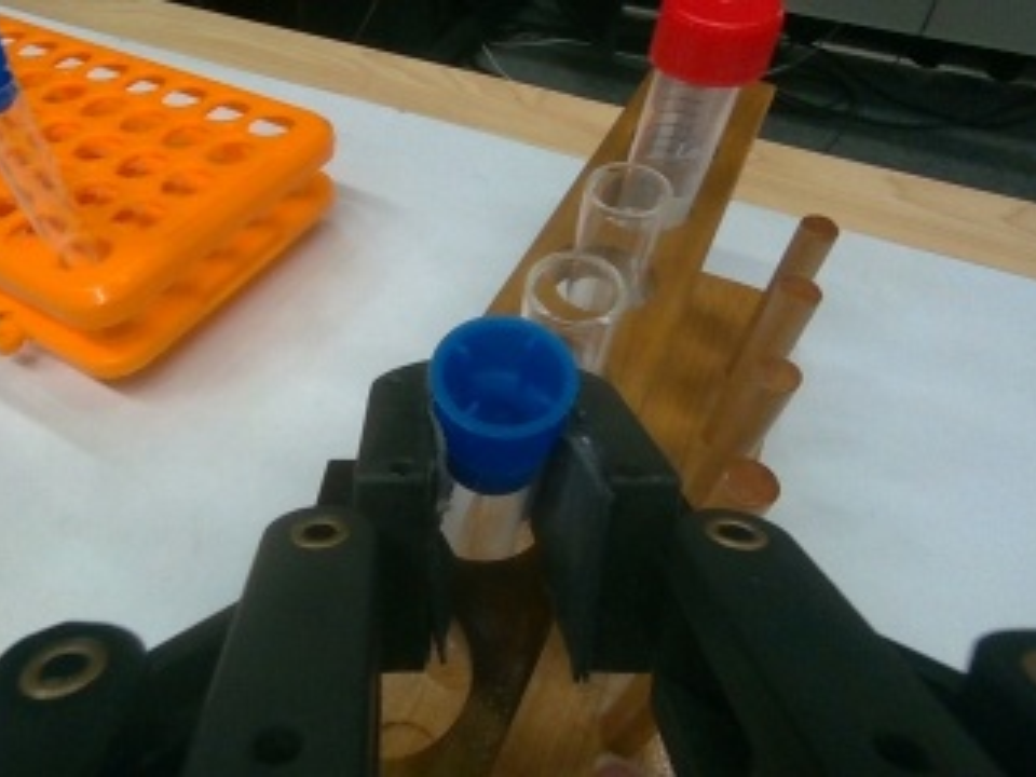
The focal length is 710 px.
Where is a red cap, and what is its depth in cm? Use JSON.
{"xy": [717, 37], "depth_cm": 12.0}
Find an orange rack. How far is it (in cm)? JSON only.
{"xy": [192, 160], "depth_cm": 24.6}
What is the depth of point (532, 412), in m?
0.09
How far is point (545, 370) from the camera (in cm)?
8.4
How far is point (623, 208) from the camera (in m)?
0.14
